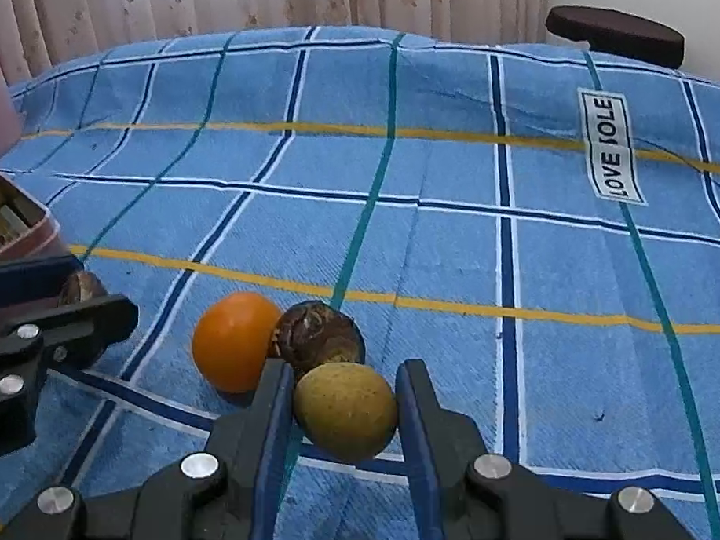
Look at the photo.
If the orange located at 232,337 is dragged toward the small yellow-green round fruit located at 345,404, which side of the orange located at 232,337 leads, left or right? Right.
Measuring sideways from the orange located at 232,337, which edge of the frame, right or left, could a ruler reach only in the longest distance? Right.
